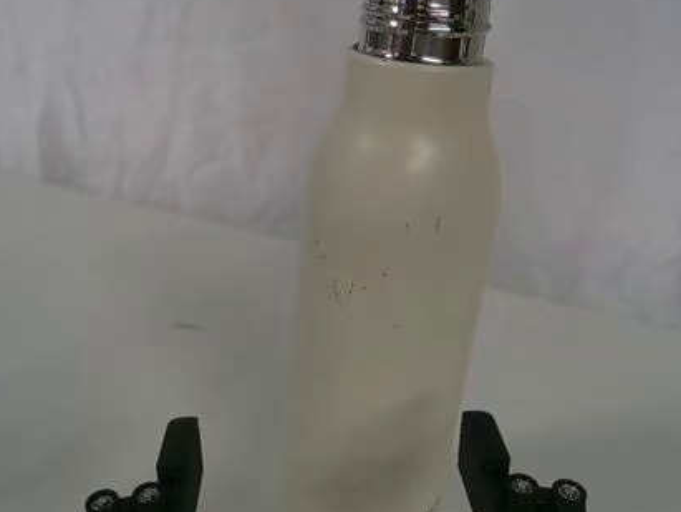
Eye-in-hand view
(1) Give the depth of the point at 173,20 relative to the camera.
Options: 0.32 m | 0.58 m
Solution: 0.58 m
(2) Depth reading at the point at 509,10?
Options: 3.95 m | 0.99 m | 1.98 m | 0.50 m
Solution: 0.50 m
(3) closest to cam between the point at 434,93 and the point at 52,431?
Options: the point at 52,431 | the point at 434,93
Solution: the point at 434,93
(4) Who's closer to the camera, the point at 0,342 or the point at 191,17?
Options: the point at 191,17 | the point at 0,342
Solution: the point at 0,342
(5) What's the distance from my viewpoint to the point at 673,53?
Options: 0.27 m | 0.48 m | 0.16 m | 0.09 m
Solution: 0.48 m
